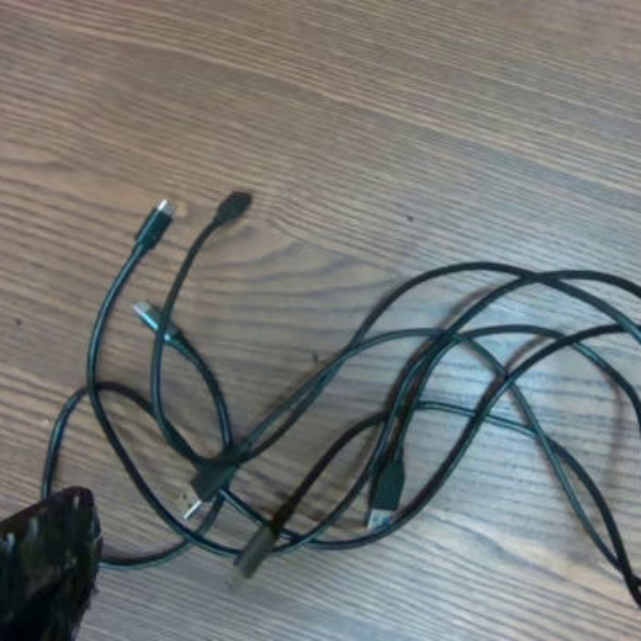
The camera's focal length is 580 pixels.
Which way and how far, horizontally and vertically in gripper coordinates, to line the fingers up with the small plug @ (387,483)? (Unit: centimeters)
0.2 left, then 15.2 down
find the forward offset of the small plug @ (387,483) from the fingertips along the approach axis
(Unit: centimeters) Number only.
18.0
